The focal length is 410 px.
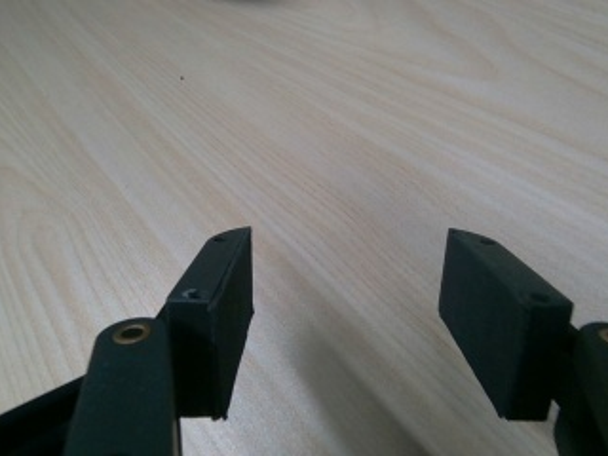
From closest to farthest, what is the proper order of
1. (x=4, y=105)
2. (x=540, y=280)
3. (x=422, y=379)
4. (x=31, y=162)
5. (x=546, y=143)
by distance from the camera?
(x=540, y=280) < (x=422, y=379) < (x=546, y=143) < (x=31, y=162) < (x=4, y=105)

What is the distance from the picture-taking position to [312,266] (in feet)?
0.433

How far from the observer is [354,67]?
171mm

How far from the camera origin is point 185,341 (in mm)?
69

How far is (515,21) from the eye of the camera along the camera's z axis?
0.163 meters

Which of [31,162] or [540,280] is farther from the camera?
[31,162]

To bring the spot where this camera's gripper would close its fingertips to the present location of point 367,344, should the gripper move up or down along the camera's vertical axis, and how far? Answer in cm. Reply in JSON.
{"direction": "down", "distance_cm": 2.6}

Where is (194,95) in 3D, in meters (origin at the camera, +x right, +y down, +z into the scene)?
(-0.049, -0.059, 0.186)

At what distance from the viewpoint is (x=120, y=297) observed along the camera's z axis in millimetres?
143

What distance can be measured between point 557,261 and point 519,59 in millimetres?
82

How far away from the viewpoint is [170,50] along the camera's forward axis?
0.680 ft

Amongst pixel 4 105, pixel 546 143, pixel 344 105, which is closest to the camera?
pixel 546 143

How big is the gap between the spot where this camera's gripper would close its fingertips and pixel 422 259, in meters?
0.029

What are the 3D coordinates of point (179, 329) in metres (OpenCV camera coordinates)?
(-0.021, 0.017, 0.068)

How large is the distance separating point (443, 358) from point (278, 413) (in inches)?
1.86

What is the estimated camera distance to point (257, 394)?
0.383 ft

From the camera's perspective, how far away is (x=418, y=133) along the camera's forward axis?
14.7 cm

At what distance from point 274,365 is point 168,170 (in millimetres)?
92

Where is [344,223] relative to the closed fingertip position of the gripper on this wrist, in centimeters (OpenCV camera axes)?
(0.4, -0.8, 2.4)

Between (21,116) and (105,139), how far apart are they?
0.061 meters

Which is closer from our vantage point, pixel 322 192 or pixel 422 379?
pixel 422 379

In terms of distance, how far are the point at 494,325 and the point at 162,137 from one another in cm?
15.2

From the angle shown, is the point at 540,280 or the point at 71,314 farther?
the point at 71,314

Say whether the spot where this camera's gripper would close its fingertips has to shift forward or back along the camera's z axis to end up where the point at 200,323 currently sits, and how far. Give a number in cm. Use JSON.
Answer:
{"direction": "back", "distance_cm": 4.5}

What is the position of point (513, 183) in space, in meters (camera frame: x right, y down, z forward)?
(0.066, -0.014, 0.130)

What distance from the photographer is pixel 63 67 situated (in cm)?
22.2

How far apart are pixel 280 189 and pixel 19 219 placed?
0.114 meters
